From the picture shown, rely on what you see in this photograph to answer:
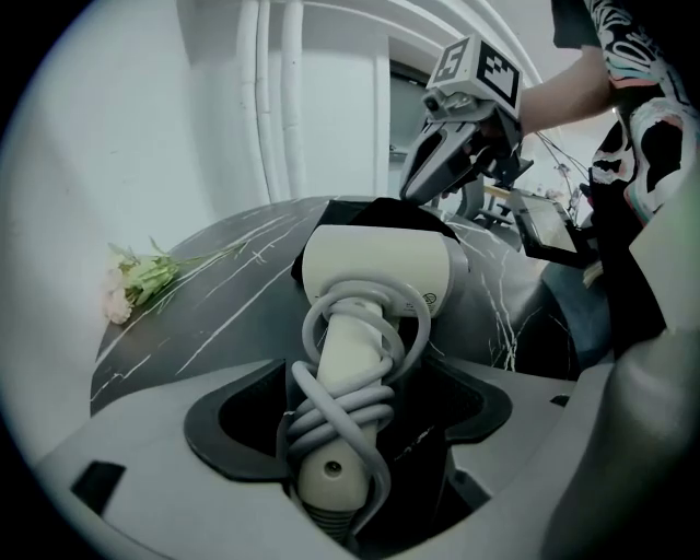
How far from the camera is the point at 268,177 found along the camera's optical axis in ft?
2.032

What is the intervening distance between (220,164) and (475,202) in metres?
1.645

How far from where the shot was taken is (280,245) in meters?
0.263

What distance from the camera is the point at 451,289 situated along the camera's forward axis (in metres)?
0.104

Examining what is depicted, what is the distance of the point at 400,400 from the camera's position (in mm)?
92

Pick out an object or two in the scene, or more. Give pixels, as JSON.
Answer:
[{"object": "cord", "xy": [348, 396]}]

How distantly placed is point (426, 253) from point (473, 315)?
0.096 m

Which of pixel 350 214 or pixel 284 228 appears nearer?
pixel 284 228

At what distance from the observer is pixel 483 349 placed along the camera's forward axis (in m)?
0.112

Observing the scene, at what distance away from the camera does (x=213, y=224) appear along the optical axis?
0.403 m

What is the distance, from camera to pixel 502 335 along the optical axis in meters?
0.120

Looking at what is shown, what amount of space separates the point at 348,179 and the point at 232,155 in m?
0.663

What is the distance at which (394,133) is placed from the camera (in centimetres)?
133.0

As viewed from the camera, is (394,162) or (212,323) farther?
(394,162)

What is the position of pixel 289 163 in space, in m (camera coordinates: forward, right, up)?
(0.628, -0.284, 0.524)

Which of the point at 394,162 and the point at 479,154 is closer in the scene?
the point at 479,154

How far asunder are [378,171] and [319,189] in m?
0.445

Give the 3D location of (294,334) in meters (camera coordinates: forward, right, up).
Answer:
(0.133, -0.049, -0.047)
